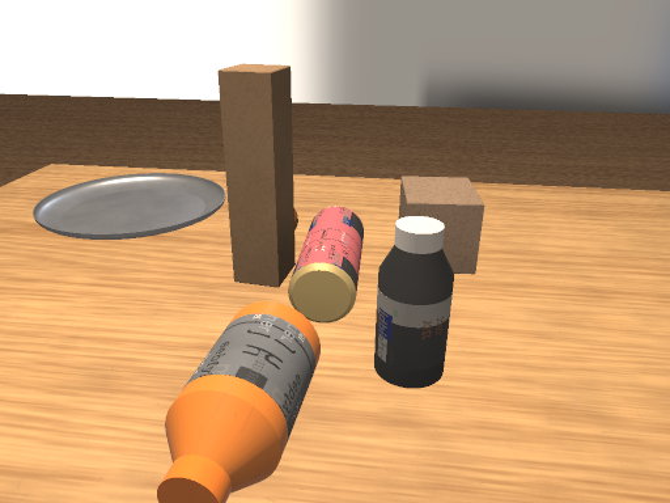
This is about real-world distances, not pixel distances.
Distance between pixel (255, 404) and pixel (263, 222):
0.221m
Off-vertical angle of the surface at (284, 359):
47 deg
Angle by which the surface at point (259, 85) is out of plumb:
0 deg
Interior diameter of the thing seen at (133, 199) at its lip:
0.211m
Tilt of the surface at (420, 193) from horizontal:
0 deg
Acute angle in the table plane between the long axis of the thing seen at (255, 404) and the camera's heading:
11 deg
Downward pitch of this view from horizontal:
25 deg
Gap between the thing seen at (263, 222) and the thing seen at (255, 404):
0.125m
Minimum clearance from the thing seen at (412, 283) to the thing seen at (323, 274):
0.039m
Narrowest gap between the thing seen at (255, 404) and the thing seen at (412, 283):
0.041m
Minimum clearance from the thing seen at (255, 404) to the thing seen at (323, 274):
0.071m
